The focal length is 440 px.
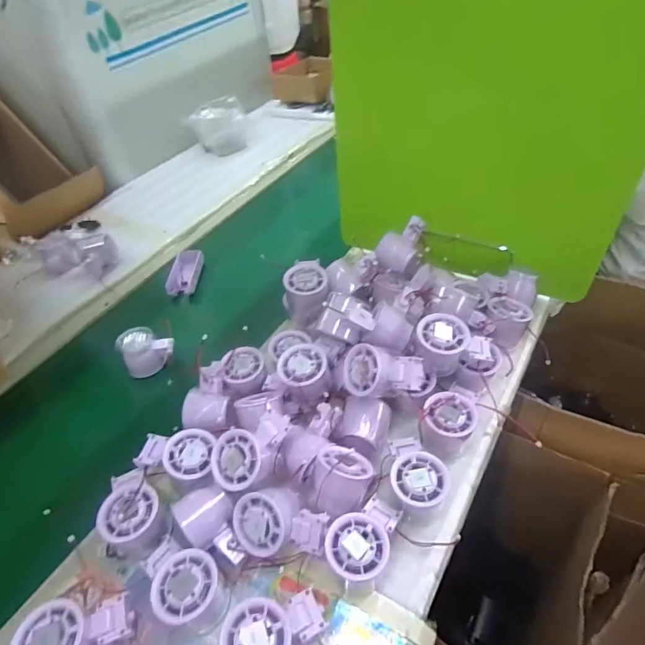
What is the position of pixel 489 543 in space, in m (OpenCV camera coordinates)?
(0.368, 0.487, 0.966)

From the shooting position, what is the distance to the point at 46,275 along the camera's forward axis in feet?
2.775

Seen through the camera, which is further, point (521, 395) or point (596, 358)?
point (596, 358)

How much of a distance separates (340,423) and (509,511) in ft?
2.218

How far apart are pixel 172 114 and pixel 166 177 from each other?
188mm

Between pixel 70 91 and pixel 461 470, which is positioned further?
pixel 70 91

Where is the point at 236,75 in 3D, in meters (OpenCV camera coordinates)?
(-0.249, -0.716, 1.270)

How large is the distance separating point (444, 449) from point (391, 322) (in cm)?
16.4

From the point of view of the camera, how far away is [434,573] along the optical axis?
434mm

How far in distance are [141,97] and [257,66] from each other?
0.409 m

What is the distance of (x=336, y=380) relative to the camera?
0.547m

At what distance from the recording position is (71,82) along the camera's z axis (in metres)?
0.942

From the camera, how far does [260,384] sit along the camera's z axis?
570 millimetres

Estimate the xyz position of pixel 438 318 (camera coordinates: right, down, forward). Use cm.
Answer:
(13.7, -0.5, 51.8)

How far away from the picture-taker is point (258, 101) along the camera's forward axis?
1356 mm

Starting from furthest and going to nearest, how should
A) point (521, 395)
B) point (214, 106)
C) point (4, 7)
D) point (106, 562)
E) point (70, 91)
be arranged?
1. point (214, 106)
2. point (70, 91)
3. point (4, 7)
4. point (521, 395)
5. point (106, 562)

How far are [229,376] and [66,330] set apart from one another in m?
0.369

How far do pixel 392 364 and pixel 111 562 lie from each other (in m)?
0.360

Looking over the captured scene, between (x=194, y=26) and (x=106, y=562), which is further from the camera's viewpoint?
(x=194, y=26)

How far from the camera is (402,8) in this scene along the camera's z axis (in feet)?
1.684

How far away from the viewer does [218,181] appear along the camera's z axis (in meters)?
1.087

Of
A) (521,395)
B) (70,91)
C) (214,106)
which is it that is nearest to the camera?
(521,395)

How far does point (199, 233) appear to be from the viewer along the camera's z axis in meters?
0.947
